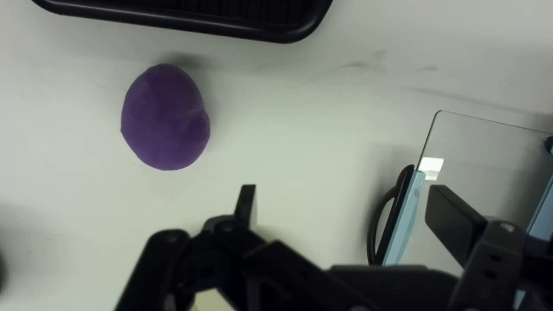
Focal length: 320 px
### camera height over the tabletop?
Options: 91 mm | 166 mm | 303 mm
303 mm

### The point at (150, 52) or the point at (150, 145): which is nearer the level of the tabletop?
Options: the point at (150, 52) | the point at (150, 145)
the point at (150, 52)

